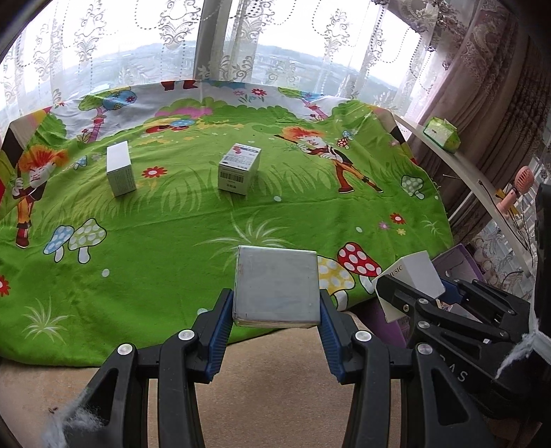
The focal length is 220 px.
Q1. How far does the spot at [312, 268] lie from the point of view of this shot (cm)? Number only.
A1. 11.2

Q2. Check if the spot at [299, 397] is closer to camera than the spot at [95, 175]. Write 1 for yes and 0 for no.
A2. 1

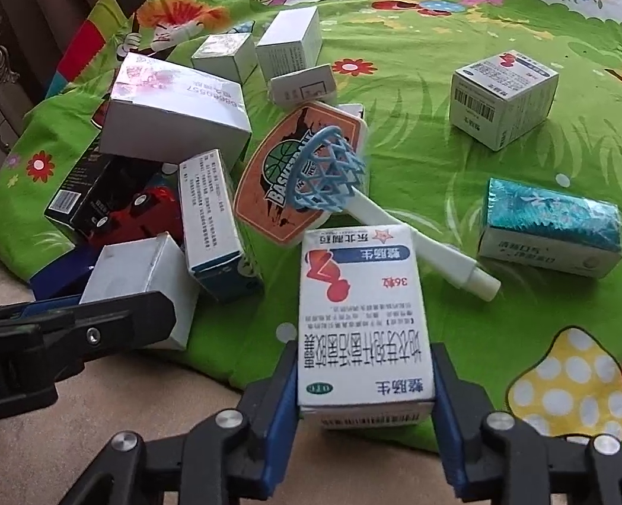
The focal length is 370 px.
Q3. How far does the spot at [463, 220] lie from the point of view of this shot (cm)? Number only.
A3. 17.4

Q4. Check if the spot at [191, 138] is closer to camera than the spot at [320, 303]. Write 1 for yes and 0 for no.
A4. 0

